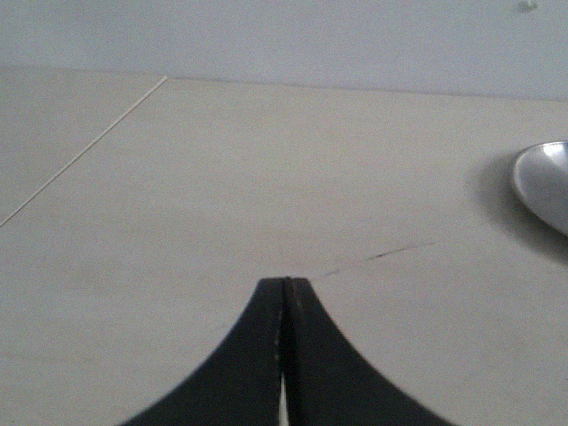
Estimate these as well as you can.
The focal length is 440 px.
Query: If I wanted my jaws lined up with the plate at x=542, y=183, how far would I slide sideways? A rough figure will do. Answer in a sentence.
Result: Lining my fingers up with the plate at x=542, y=183 takes a sideways move of 26 cm to the right.
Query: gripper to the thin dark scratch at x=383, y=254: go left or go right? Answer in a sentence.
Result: With the gripper as reference, the thin dark scratch at x=383, y=254 sits to the right.
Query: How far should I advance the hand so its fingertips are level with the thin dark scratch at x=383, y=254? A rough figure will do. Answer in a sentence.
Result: To be level with the thin dark scratch at x=383, y=254, the gripper must still advance 24 cm.
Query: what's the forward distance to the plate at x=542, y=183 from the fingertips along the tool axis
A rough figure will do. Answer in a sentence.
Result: Depth-wise, along the approach, the plate at x=542, y=183 lies in front of the fingers by 32 cm.
